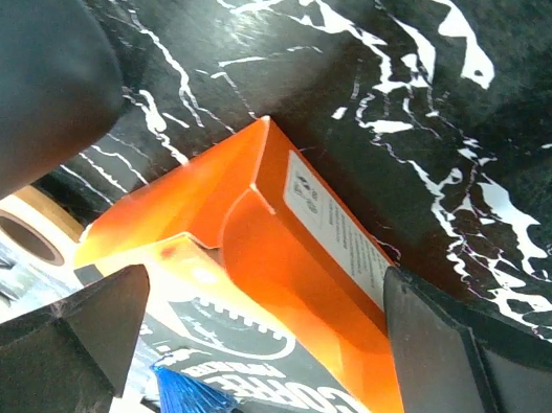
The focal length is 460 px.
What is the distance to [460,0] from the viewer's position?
107mm

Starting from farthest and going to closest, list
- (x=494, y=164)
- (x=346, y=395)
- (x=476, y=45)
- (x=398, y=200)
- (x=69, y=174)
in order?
(x=69, y=174), (x=346, y=395), (x=398, y=200), (x=494, y=164), (x=476, y=45)

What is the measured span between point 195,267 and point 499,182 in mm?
100

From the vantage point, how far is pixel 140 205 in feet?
0.688

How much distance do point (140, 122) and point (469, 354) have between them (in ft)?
0.546

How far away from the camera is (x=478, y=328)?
0.289 feet

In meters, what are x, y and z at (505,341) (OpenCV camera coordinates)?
(0.042, 0.025, 0.081)

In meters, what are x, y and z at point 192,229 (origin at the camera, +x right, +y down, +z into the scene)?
(-0.026, 0.007, 0.143)

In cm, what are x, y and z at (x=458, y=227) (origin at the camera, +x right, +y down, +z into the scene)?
(6.5, 0.8, 16.1)

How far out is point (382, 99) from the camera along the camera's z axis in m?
0.137

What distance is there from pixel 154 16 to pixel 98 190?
5.74 inches

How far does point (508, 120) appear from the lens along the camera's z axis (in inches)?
4.84

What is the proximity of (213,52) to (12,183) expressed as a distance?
85 millimetres

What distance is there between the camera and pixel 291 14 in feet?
0.427

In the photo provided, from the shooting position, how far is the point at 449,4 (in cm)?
10.9

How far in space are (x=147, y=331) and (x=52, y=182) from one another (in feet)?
0.401

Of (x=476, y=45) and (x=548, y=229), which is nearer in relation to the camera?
(x=476, y=45)

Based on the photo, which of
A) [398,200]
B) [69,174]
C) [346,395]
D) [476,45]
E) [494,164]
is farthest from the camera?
[69,174]

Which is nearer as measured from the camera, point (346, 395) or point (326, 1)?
point (326, 1)

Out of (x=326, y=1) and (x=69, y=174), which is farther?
(x=69, y=174)

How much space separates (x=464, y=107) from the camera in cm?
12.6

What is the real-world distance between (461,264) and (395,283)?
5.6cm

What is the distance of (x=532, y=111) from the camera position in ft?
0.386
